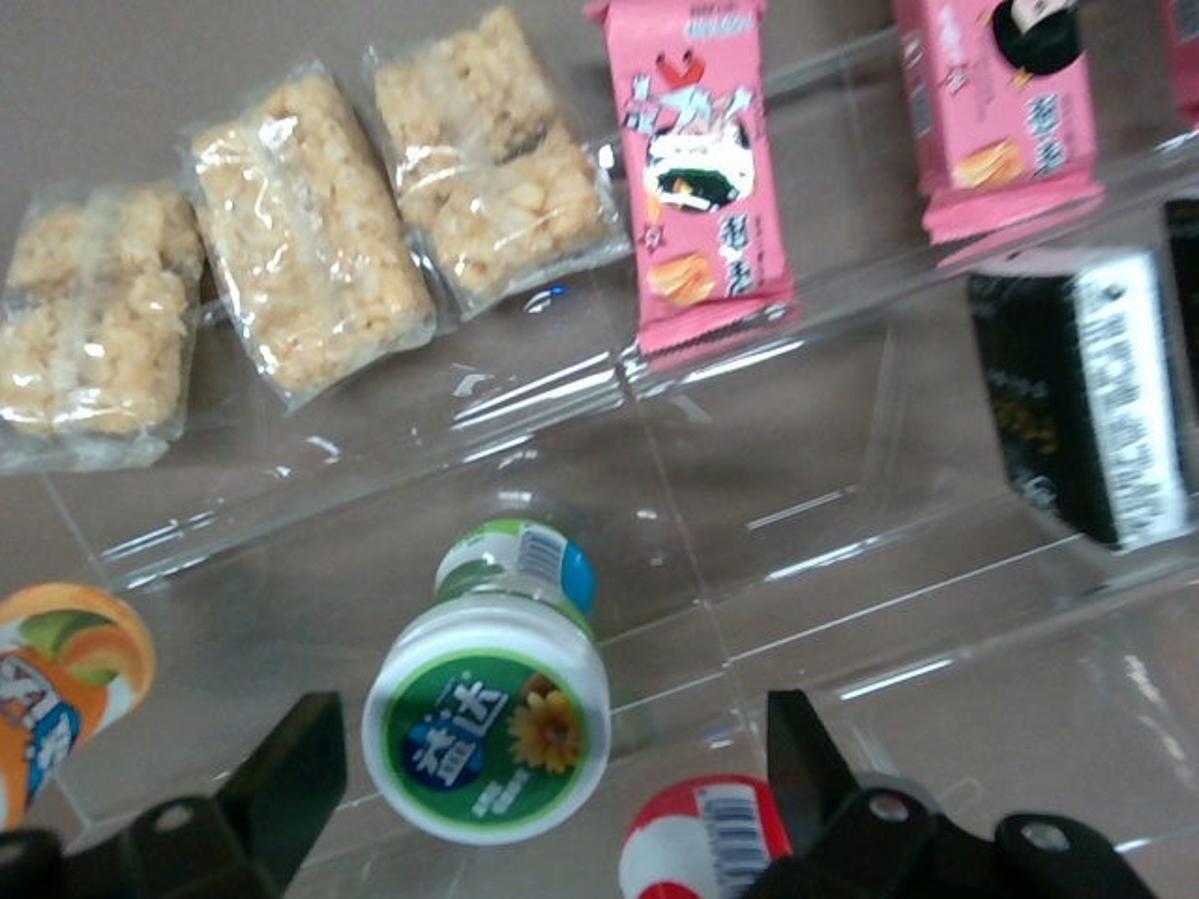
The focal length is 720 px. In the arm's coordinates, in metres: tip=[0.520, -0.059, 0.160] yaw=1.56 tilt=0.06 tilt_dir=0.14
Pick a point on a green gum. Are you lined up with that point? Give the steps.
Green gum: at (491, 712)
Where the gripper would land: (562, 695)
Offset right in the picture ≈ -0.016 m
Offset up in the picture ≈ -0.003 m
Picture right, in the arm's axes = (cos(yaw), sin(yaw)) = (cos(1.56), sin(1.56)) = (0.011, 1.000)
Picture up, in the arm's axes = (-sin(yaw), cos(yaw)) = (-1.000, 0.011)
Move = offset right × picture right + offset up × picture up = -0.016 × (0.011, 1.000) + (-0.003) × (-1.000, 0.011) = (0.003, -0.016) m
Goal = tip + move = (0.520, -0.059) + (0.003, -0.016) = (0.523, -0.075) m
Distance to move = √(0.003² + (-0.016)²) = 0.016 m
Lined up (within 0.02 m)? 0.016 < 0.02, so yes
